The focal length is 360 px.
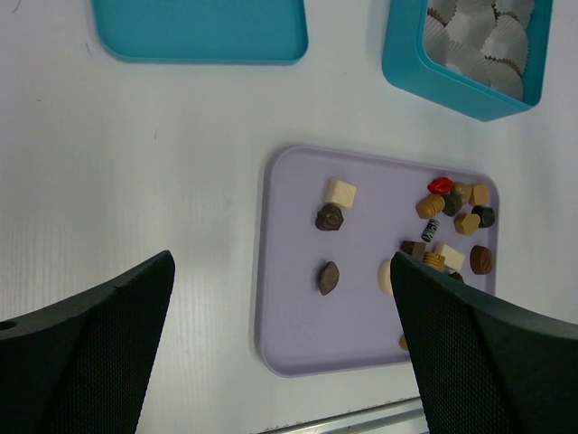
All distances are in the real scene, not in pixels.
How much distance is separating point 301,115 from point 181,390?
274mm

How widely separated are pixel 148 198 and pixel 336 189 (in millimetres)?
171

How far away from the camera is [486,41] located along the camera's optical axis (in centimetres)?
41.1

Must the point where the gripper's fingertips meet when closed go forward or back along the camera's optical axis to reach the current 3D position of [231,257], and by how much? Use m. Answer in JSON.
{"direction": "forward", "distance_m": 0.172}

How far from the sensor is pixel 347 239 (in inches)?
14.39

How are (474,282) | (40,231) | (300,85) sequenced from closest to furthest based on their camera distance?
1. (40,231)
2. (300,85)
3. (474,282)

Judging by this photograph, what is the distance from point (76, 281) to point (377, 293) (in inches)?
11.14

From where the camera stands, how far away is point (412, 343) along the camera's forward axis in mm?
126

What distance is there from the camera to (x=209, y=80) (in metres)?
0.313

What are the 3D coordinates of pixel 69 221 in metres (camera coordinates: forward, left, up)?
(0.271, 0.170, -0.002)

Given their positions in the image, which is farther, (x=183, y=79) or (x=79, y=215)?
(x=183, y=79)

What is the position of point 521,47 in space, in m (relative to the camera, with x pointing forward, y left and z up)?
(0.430, -0.285, 0.211)

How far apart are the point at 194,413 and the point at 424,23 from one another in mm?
418

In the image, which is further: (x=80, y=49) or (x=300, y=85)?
(x=300, y=85)

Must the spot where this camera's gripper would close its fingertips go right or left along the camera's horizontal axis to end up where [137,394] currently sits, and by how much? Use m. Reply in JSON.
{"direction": "left", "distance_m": 0.046}

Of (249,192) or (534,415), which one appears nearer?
(534,415)

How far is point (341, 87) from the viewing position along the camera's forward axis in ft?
1.201

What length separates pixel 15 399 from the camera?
0.063 m

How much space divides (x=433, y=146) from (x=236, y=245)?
26.0 centimetres

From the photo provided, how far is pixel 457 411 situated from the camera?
0.094 meters

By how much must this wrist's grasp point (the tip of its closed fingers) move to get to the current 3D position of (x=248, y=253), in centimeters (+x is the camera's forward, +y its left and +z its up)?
(17.8, 3.4, -1.4)

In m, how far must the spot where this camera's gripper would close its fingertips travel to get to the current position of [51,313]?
0.084

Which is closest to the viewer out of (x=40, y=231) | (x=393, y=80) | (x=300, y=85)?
(x=40, y=231)

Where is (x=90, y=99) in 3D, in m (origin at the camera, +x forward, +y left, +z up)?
(0.276, 0.157, 0.094)

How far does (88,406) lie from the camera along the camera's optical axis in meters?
0.085

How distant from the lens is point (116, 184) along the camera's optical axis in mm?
284

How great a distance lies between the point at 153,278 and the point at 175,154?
0.647 feet
